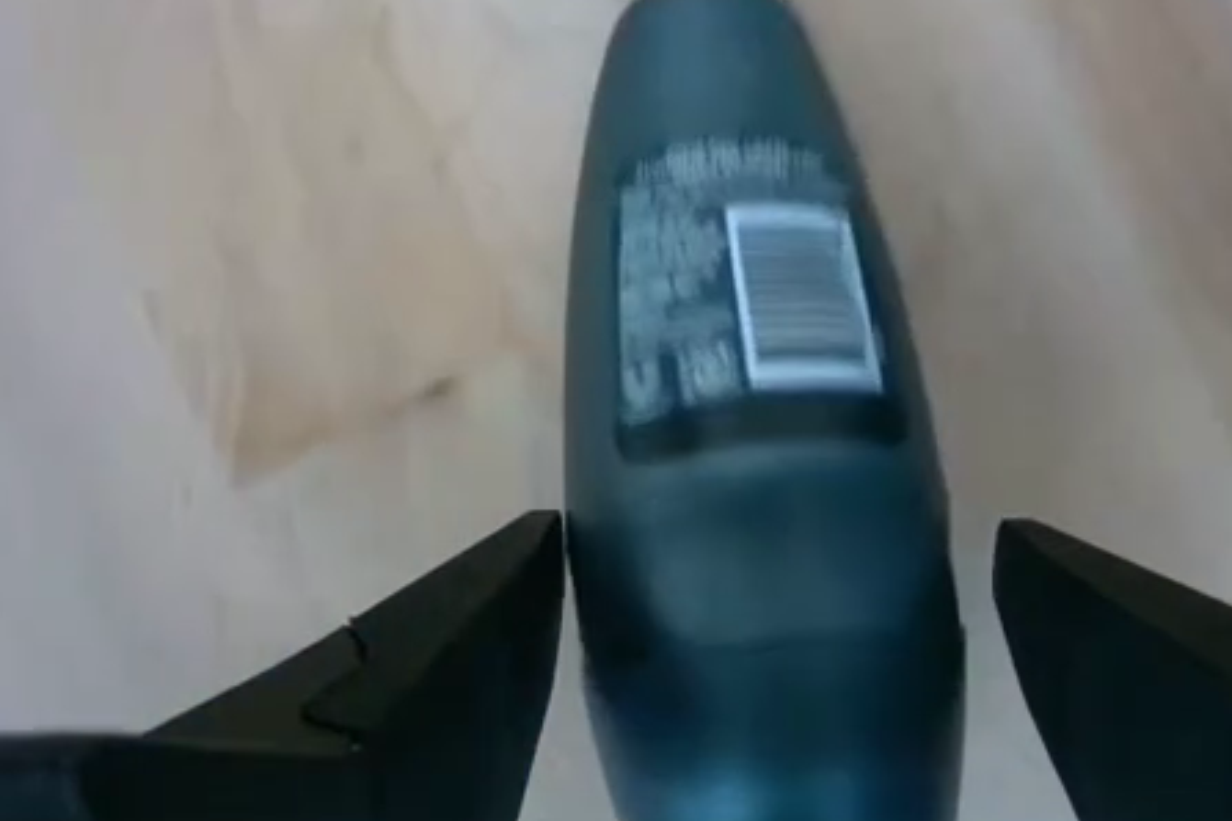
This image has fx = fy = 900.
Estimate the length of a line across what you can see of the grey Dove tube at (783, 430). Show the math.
Real span ≈ 4.0 cm
Endpoints: (566, 455), (927, 414)
Span in pixels = √((927 - 566)² + (455 - 414)²) = 363 px
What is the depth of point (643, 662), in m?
0.089
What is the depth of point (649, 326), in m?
0.095
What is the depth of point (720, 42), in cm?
10.9
